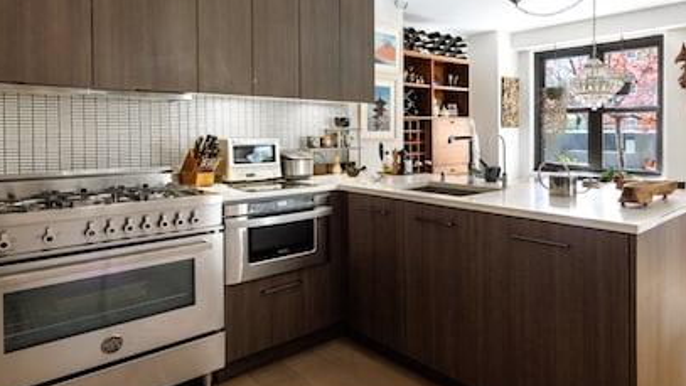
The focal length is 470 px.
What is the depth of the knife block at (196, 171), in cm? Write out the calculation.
Endpoints: (190, 149), (190, 187)
True size ~ 21.2 cm
Size in pixels = 187 - 149 = 38 px
Distance = focal length * true size / size in pixels = 470 * 21.2 / 38 = 262.2 cm
